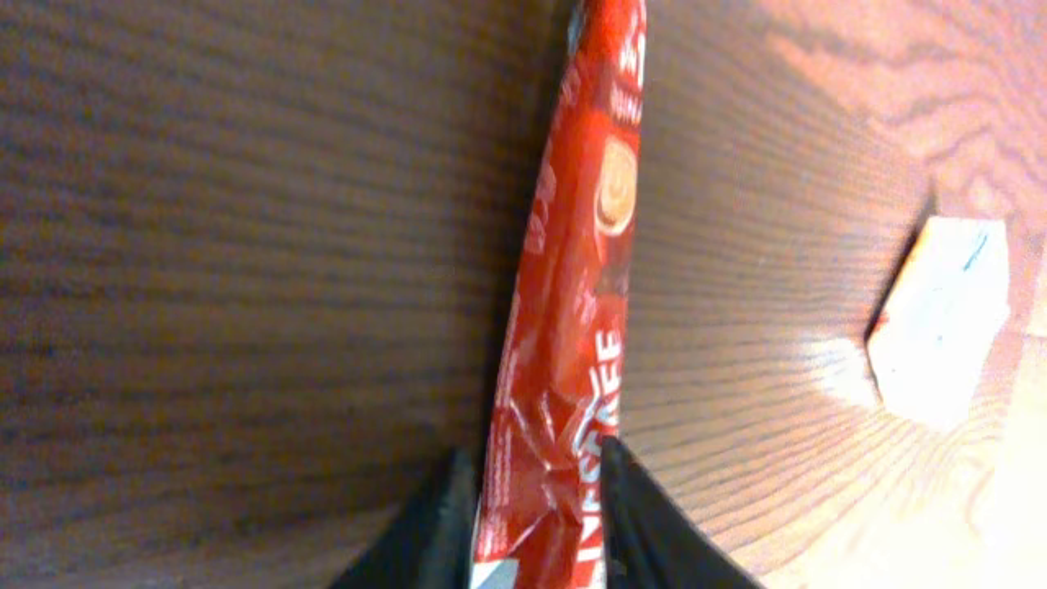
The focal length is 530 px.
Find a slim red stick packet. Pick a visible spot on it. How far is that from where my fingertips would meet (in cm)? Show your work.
Where the fingertips would meet: at (517, 487), depth ≈ 9.5 cm
Slim red stick packet: at (540, 534), depth ≈ 9.2 cm
Forward = object depth - fingertip depth = 9.2 - 9.5 = -0.3 cm
Right of the fingertips ≈ 0.4 cm
Down from the fingertips ≈ 0.7 cm
Distance = sqrt(forward^2 + right^2 + down^2) = sqrt((-0.3)^2 + 0.4^2 + 0.7^2) = 0.9 cm
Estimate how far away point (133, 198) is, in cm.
6.3
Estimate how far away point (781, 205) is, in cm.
15.8
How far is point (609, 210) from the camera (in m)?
0.090
